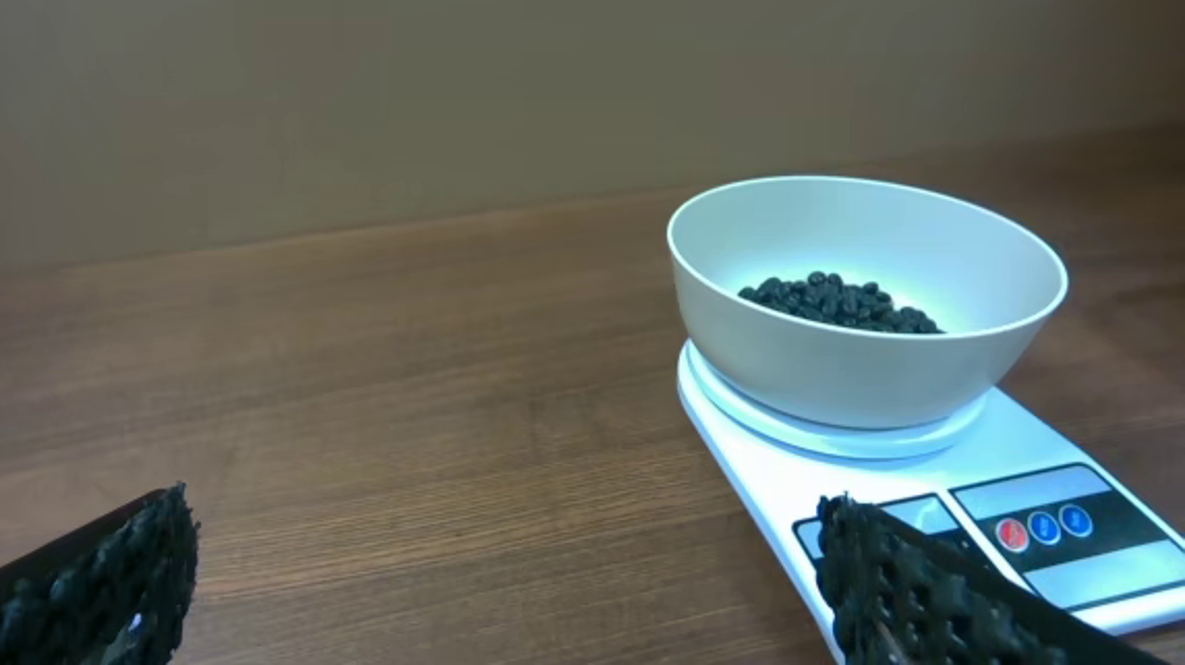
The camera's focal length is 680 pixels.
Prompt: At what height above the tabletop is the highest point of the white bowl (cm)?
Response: about 10.3 centimeters

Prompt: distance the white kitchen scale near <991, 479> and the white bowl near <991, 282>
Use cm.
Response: about 9.5 centimeters

